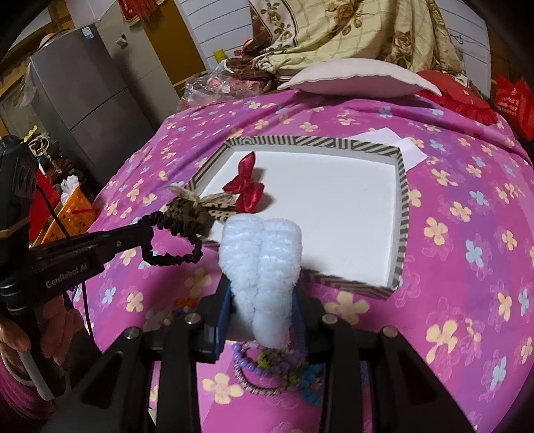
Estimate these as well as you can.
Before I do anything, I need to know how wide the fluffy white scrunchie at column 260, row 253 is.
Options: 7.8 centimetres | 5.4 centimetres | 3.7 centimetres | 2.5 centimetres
3.7 centimetres
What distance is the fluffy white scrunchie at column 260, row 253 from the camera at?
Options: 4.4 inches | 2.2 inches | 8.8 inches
4.4 inches
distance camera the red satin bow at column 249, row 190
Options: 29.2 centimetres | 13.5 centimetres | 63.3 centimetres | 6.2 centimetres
29.2 centimetres
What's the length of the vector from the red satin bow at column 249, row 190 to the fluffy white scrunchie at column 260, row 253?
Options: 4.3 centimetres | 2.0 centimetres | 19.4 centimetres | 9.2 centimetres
19.4 centimetres
